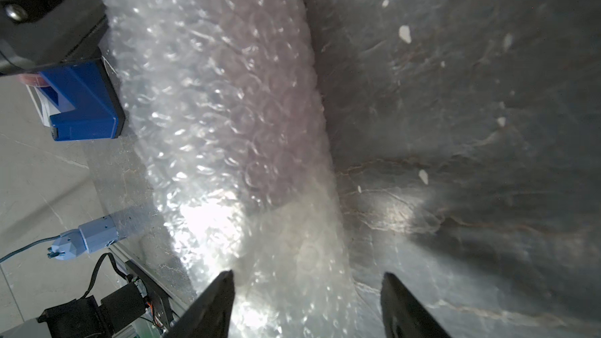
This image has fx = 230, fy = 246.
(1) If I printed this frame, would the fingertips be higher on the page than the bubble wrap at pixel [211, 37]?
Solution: No.
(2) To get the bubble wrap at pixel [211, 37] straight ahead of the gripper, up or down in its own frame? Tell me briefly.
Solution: Go up.
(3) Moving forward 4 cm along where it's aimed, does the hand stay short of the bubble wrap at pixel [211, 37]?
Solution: no
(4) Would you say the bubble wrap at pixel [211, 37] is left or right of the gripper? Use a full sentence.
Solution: Measured against the claw, the bubble wrap at pixel [211, 37] lies left.
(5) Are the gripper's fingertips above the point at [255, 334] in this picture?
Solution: Yes.
